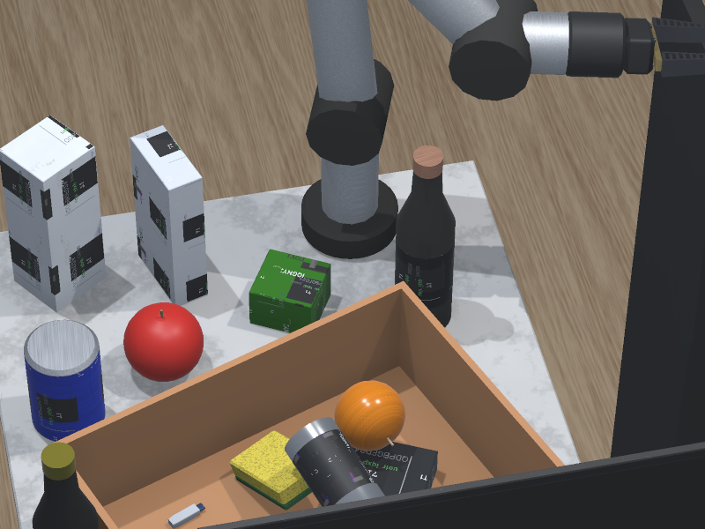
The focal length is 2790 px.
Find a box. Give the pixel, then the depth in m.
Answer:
[169,215], 2.819 m

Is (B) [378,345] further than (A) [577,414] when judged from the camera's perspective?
No

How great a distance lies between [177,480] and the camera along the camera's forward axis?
2.757 meters

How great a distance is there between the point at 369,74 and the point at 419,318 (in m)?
0.256

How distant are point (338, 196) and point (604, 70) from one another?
1.171 ft

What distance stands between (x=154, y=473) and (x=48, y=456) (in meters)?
0.276

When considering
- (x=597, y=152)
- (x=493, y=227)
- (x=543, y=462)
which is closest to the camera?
(x=543, y=462)

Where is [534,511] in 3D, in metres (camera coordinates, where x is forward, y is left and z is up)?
(2.221, -0.145, -0.197)

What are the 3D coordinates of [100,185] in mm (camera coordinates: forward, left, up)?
(4294, 388, 121)

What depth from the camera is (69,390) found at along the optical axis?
2730 mm

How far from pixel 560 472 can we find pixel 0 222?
2172 mm

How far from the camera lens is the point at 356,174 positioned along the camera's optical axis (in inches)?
114.29

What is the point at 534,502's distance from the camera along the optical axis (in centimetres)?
221.3

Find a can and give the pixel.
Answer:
(63, 378)

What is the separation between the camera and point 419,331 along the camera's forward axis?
9.122ft

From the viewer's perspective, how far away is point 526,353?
2.878 metres

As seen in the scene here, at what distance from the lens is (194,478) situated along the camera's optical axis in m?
2.759

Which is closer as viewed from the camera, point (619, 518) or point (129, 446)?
point (619, 518)

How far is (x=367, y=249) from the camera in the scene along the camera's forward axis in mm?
2959
